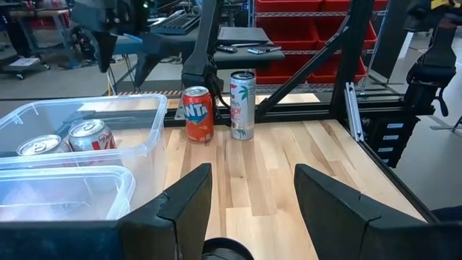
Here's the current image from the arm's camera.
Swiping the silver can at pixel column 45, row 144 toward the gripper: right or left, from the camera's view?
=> Right
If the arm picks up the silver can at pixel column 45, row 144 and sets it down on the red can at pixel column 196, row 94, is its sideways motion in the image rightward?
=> Yes
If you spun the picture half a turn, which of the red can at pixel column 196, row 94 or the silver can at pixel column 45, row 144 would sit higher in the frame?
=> The silver can
